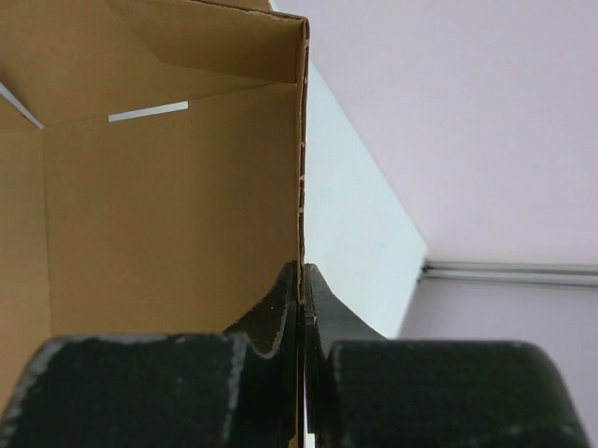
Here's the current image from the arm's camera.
The z-distance from the camera to the paper box near (168, 215) is 19.8cm.
In the real scene, point (417, 141) and the paper box near (168, 215) are separated by 43.7cm, point to point.
The depth of point (423, 83) is 46.6cm.
The direct distance between point (341, 323) and point (47, 199) works out to 20.4cm.
From the viewpoint of this photo, point (120, 27) is 15.5cm away.
From point (572, 392) to point (303, 14) it is 62.8cm.
Of the two, point (341, 323) and point (47, 199), the one nearest the camera is point (341, 323).
Point (572, 392) is at a depth of 50.2cm.
